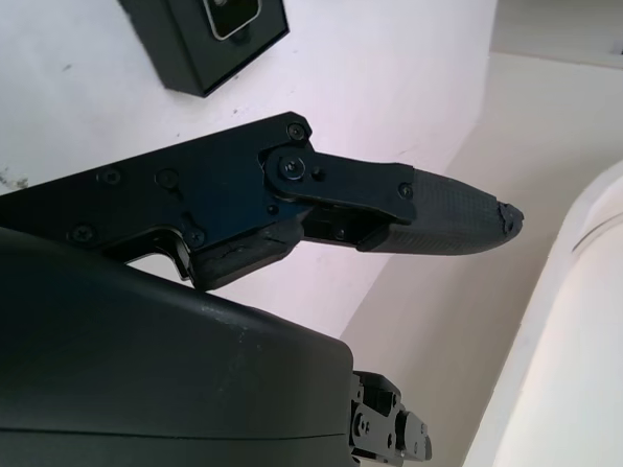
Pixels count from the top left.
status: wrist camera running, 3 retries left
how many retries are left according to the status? 3 retries
From where the camera sits, does point (591, 230) lie nearer than point (59, 130)? Answer yes or no. No.
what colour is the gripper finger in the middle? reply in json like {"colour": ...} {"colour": "black"}
does point (549, 174) sit closer to the lens than the box near (204, 30) does
Answer yes or no. No.
Which is at less depth: point (461, 279) or point (157, 88)? Reply in plain English. In this photo, of point (461, 279) and point (157, 88), the one closer to the camera is point (157, 88).
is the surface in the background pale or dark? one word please pale
How much farther off is point (597, 148) than point (584, 369)? Answer in inches. Reply in plain English. Seen from the camera, point (597, 148) lies further off than point (584, 369) by about 13.4 inches.
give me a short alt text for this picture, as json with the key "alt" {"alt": "black robot gripper fingers above a pale, scuffed surface"}
